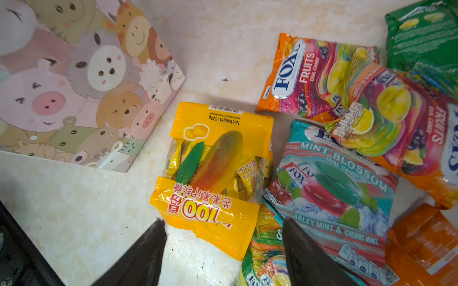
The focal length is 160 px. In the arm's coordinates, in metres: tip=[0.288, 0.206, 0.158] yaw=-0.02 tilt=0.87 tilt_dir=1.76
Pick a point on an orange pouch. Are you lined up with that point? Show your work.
Orange pouch: pixel (314, 64)
Spot straight below the gripper: (243, 218)
Offset right in the picture ≈ 0.110 m
Offset up in the picture ≈ 0.193 m
Picture right, in the arm's axes = (cos(yaw), sin(yaw)) = (cos(-0.02), sin(-0.02)) = (1.000, -0.020)
Picture up, in the arm's axes = (-sin(yaw), cos(yaw)) = (0.020, 1.000)
Move = offset right × picture right + offset up × picture up = 0.110 × (1.000, -0.020) + 0.193 × (0.020, 1.000) = (0.114, 0.191) m
New position = tip + move = (0.288, 0.206) + (0.114, 0.191) = (0.402, 0.397) m
Length of the move = √(0.114² + 0.191²) = 0.222 m
Lined up (within 0.02 m)? 0.222 ≥ 0.02, so no
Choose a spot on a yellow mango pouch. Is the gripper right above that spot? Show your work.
Yellow mango pouch: pixel (204, 201)
Spot straight below the gripper: (243, 218)
Offset right in the picture ≈ -0.044 m
Offset up in the picture ≈ 0.017 m
Picture right, in the arm's axes = (cos(yaw), sin(yaw)) = (cos(-0.02), sin(-0.02)) = (1.000, -0.020)
Picture up, in the arm's axes = (-sin(yaw), cos(yaw)) = (0.020, 1.000)
Move = offset right × picture right + offset up × picture up = -0.044 × (1.000, -0.020) + 0.017 × (0.020, 1.000) = (-0.044, 0.018) m
New position = tip + move = (0.288, 0.206) + (-0.044, 0.018) = (0.244, 0.224) m
Length of the move = √((-0.044)² + 0.018²) = 0.048 m
Lined up (within 0.02 m)? 0.048 ≥ 0.02, so no
